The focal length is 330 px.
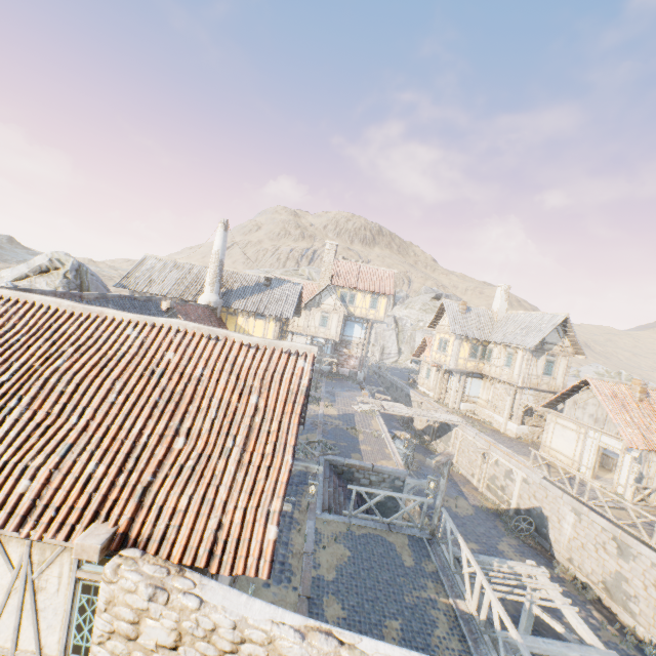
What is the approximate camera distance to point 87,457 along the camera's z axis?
552 cm

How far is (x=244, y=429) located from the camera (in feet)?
20.2

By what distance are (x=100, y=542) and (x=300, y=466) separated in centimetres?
457

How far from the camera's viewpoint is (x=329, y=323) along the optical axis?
3569 centimetres

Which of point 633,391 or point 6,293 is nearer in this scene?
point 6,293

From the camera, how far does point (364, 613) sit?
785 centimetres

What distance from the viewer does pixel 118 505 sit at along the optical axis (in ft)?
16.9

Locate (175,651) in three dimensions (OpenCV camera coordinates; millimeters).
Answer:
(-1958, 4159, 4219)

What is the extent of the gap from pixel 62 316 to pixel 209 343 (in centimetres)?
340

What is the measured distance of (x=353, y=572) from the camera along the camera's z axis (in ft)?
29.7

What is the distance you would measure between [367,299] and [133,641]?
1308 inches

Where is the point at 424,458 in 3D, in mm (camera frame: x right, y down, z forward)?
(7803, 10527, 26422)

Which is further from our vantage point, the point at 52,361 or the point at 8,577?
the point at 52,361

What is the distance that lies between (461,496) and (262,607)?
20.8 metres

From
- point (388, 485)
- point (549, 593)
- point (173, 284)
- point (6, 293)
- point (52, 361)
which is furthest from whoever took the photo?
point (173, 284)

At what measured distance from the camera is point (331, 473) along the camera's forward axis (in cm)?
1512

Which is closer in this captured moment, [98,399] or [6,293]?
[98,399]

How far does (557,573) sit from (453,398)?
602 inches

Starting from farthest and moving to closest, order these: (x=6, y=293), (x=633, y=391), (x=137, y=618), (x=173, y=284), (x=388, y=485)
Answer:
(x=173, y=284), (x=633, y=391), (x=388, y=485), (x=6, y=293), (x=137, y=618)

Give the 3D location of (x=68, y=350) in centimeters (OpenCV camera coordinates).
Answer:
(-543, 46, 686)

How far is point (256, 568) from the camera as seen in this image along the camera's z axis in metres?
4.80

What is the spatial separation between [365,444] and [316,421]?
3.59m

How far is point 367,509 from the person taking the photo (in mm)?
15312
